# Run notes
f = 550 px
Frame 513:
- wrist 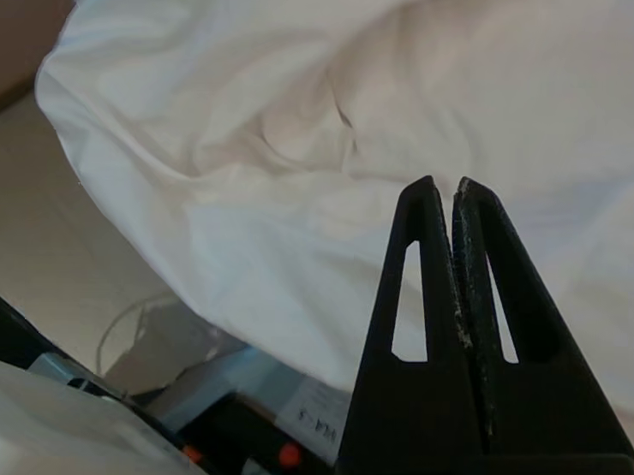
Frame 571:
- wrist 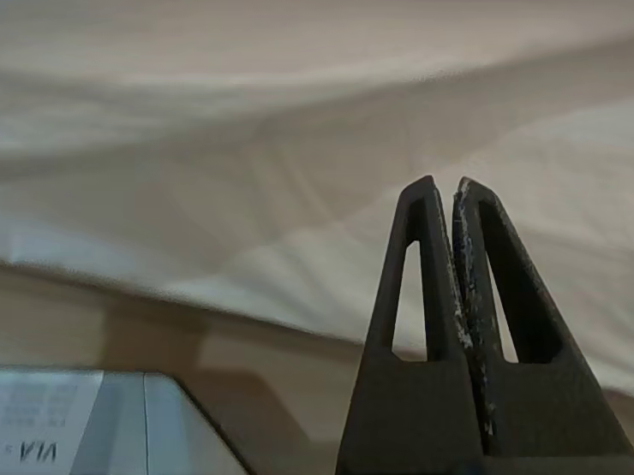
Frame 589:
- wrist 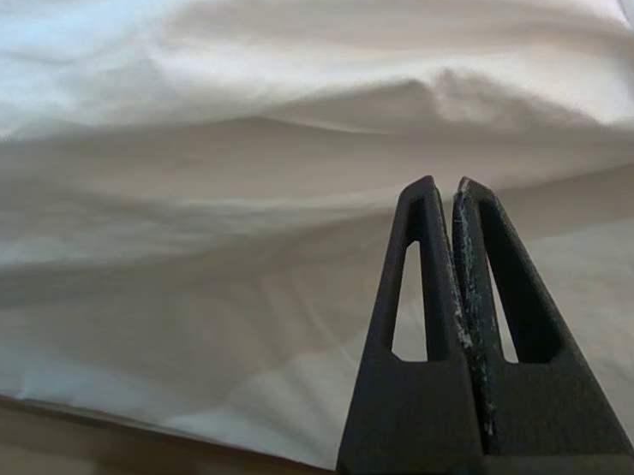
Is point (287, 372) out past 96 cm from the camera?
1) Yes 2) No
2
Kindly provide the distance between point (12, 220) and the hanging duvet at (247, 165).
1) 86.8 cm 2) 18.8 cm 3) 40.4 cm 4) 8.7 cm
4
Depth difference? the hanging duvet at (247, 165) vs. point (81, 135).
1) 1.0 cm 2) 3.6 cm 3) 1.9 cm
2
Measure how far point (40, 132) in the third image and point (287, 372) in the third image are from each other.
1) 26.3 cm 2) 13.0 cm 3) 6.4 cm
1
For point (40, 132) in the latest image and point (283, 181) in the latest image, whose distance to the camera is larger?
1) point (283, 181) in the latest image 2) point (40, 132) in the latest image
1
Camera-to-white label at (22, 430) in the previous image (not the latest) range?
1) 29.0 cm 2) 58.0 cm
2
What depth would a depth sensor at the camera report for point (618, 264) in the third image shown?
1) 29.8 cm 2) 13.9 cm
1
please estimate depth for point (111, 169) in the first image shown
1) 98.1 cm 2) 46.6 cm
2
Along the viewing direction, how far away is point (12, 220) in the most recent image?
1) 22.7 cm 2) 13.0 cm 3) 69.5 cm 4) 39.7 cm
1
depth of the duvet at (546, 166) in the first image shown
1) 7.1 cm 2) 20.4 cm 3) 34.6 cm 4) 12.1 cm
3
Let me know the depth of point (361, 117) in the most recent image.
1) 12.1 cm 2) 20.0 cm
2
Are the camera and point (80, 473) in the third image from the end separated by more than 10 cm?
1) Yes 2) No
1
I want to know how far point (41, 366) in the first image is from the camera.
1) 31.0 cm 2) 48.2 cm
2
